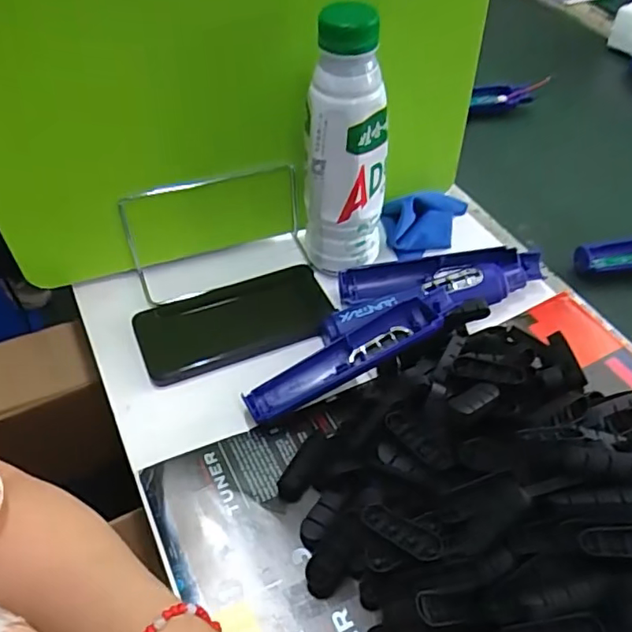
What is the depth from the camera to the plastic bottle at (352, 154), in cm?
43.6
